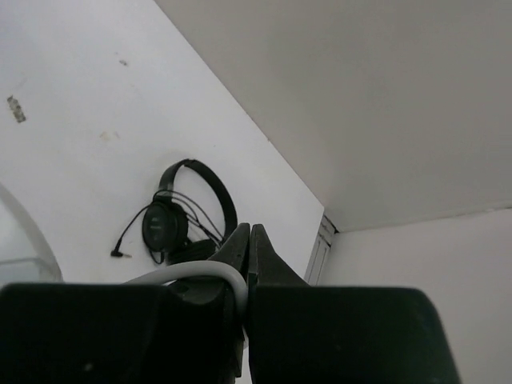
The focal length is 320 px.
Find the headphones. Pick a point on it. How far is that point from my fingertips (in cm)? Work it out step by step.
Where the fingertips would meet: at (250, 230), depth ≈ 14.9 cm
Headphones: at (166, 220), depth ≈ 40.8 cm
Forward = object depth - fingertip depth = 40.8 - 14.9 = 25.9 cm
Right of the fingertips ≈ -12.0 cm
Down from the fingertips ≈ 2.1 cm
Straight-line distance = √(forward² + right² + down²) = √(25.9² + (-12.0)² + 2.1²) = 28.6 cm
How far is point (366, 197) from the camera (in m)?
0.700
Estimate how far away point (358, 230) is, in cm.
79.8
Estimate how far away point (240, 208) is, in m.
0.581
